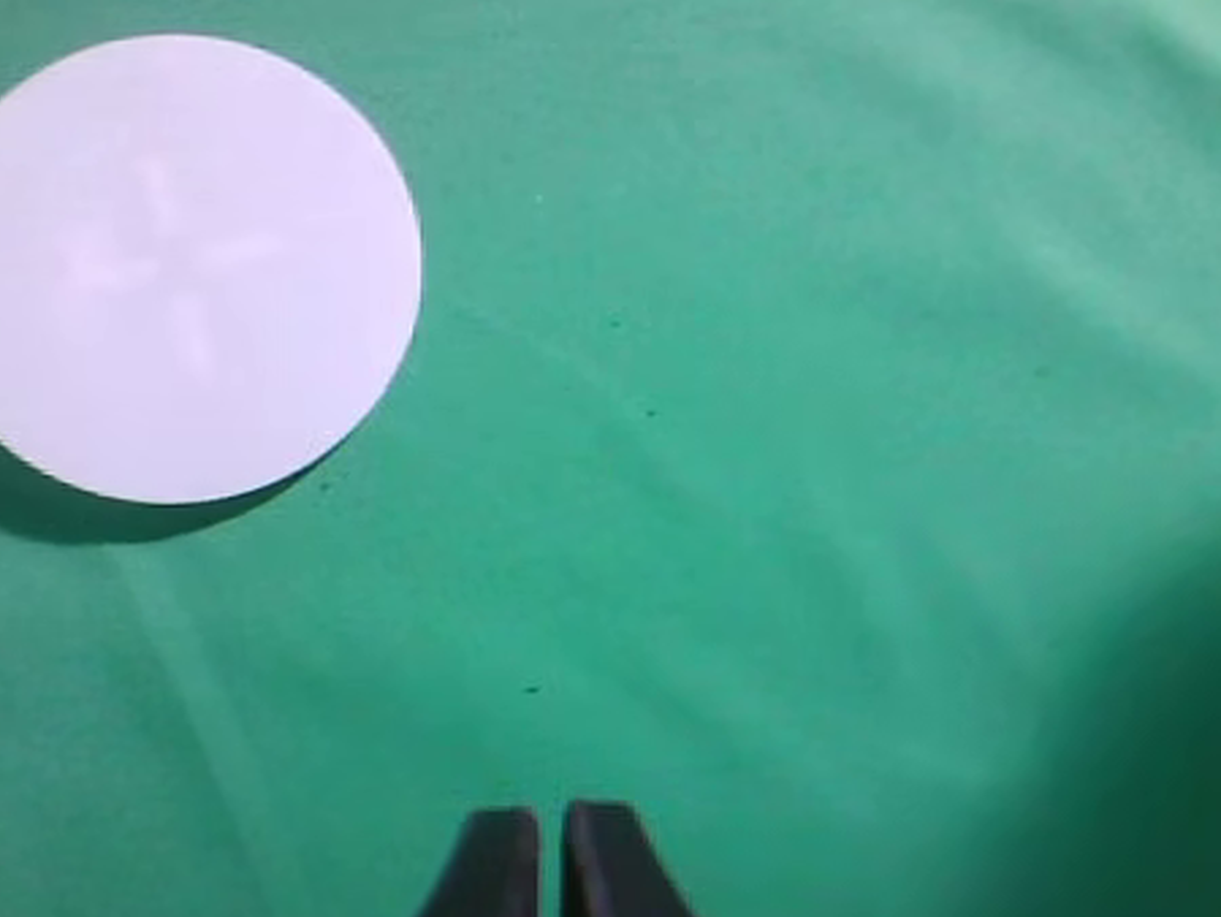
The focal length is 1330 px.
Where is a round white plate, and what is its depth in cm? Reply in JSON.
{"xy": [172, 269], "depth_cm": 32.6}
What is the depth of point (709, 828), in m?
0.30
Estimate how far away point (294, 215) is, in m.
0.33
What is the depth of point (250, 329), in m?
0.32
